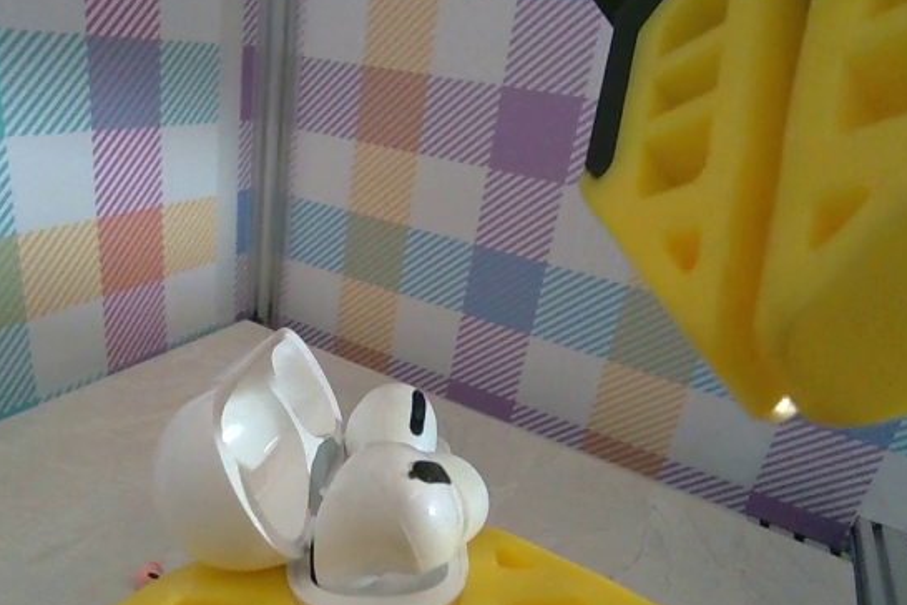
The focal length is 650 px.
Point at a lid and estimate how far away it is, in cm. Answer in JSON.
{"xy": [245, 457], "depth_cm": 7.1}
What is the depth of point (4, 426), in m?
0.605
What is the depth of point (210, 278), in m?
0.850
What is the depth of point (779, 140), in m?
0.072
